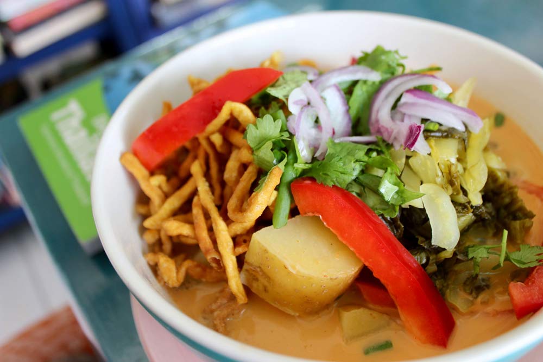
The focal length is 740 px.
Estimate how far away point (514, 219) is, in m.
0.285
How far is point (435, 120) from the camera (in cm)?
28.9
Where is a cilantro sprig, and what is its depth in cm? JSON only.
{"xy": [266, 141], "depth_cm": 27.3}
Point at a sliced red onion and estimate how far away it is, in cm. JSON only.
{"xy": [440, 109], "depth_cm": 29.0}
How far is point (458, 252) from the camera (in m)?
0.275
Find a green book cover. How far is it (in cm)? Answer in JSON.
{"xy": [69, 150], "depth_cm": 38.2}
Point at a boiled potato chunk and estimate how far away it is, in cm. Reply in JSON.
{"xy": [299, 266], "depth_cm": 26.1}
